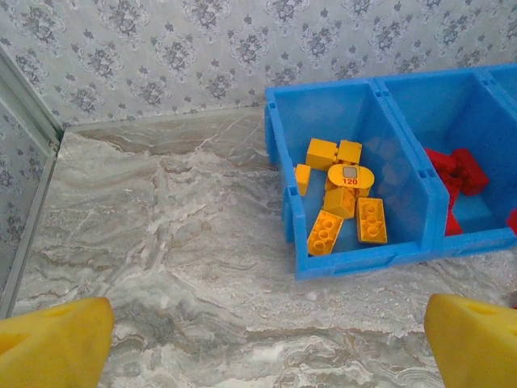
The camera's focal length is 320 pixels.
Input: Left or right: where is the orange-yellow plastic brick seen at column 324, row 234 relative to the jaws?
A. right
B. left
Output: A
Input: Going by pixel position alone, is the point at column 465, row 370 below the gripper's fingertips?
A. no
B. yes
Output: B
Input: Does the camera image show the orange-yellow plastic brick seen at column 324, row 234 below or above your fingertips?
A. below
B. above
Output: B
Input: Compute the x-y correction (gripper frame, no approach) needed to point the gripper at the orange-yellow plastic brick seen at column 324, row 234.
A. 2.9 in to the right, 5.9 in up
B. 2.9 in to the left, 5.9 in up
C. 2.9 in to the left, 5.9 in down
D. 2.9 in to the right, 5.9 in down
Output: D
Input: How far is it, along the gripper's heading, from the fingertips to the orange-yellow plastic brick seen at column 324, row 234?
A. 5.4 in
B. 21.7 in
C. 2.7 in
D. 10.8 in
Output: D
